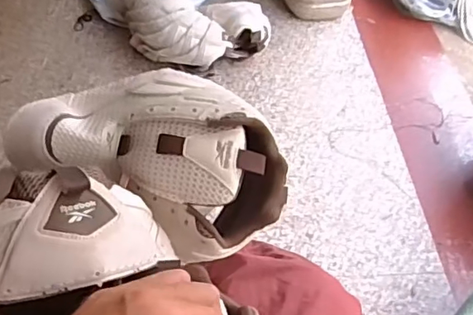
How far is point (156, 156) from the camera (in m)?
0.39
